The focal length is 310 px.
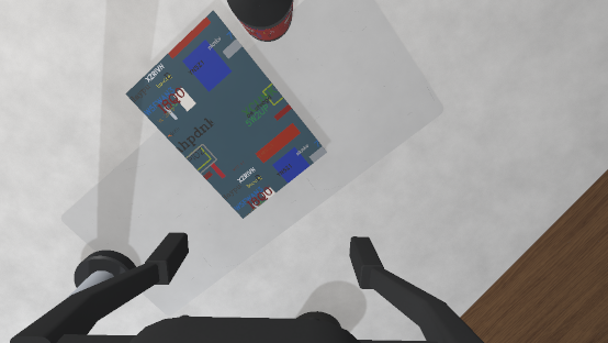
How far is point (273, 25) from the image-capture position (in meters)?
0.310

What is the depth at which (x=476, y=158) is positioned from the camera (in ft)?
1.504

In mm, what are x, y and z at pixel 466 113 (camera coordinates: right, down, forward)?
(224, -79, 441)

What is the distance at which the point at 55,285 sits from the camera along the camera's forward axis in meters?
0.479

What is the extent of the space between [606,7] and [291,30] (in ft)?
1.315

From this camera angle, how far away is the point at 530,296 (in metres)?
1.297

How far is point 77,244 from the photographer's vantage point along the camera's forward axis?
1.518 feet

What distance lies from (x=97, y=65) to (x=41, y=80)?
0.256ft

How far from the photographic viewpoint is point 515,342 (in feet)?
4.450

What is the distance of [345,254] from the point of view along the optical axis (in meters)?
0.489

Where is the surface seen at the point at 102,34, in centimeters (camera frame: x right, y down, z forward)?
(-25.5, -17.2, 39.1)

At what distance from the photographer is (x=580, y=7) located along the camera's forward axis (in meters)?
0.413

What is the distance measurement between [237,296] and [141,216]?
0.196m

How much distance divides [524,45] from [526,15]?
0.116 ft
